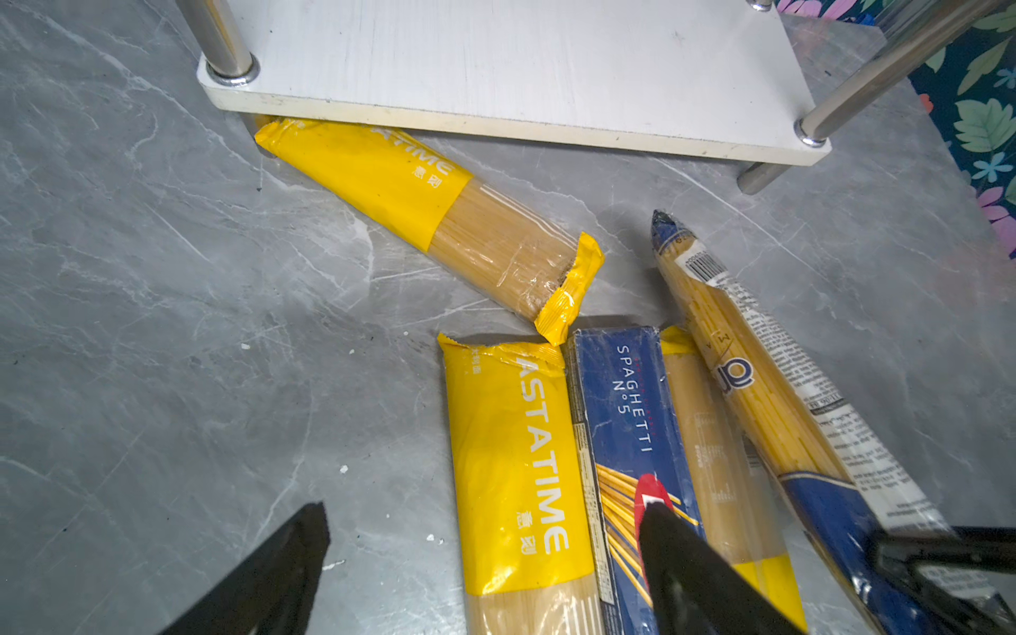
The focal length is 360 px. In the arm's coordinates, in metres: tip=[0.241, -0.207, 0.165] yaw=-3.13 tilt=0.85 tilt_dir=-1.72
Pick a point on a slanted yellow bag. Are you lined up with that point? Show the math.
Slanted yellow bag: pixel (428, 209)
Where the gripper would land, going straight down: (442, 491)
Error right in the picture ≈ -0.021 m
Error up in the picture ≈ 0.180 m
Picture right, in the arm's axes = (cos(yaw), sin(yaw)) = (cos(-3.13), sin(-3.13)) = (-1.000, -0.012)
Picture up, in the arm's axes = (-sin(yaw), cos(yaw)) = (0.012, -1.000)
Move = error right · picture right + error up · picture up = -0.021 · (-1.000, -0.012) + 0.180 · (0.012, -1.000) = (0.023, -0.180) m
New position = tip + move = (0.241, -0.207) + (0.023, -0.180) = (0.264, -0.387) m
Distance to move = √(0.023² + (-0.180)²) = 0.181 m
Lined up (within 0.02 m)? 0.181 ≥ 0.02, so no
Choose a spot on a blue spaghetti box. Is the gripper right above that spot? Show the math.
Blue spaghetti box: pixel (620, 396)
Where the gripper would land, going straight down: (442, 491)
Error right in the picture ≈ 0.115 m
Error up in the picture ≈ 0.056 m
Picture right, in the arm's axes = (cos(yaw), sin(yaw)) = (cos(-3.13), sin(-3.13)) = (-1.000, -0.012)
Picture up, in the arm's axes = (-sin(yaw), cos(yaw)) = (0.012, -1.000)
Move = error right · picture right + error up · picture up = 0.115 · (-1.000, -0.012) + 0.056 · (0.012, -1.000) = (-0.114, -0.057) m
New position = tip + move = (0.241, -0.207) + (-0.114, -0.057) = (0.127, -0.264) m
Distance to move = √((-0.114)² + (-0.057)²) = 0.127 m
Lined up (within 0.02 m)? 0.127 ≥ 0.02, so no
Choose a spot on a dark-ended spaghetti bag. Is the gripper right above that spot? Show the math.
Dark-ended spaghetti bag: pixel (759, 373)
Where the gripper would land, going straight down: (442, 491)
Error right in the picture ≈ 0.189 m
Error up in the picture ≈ 0.064 m
Picture right, in the arm's axes = (cos(yaw), sin(yaw)) = (cos(-3.13), sin(-3.13)) = (-1.000, -0.012)
Picture up, in the arm's axes = (-sin(yaw), cos(yaw)) = (0.012, -1.000)
Move = error right · picture right + error up · picture up = 0.189 · (-1.000, -0.012) + 0.064 · (0.012, -1.000) = (-0.188, -0.066) m
New position = tip + move = (0.241, -0.207) + (-0.188, -0.066) = (0.053, -0.273) m
Distance to move = √((-0.188)² + (-0.066)²) = 0.199 m
Lined up (within 0.02 m)? 0.199 ≥ 0.02, so no
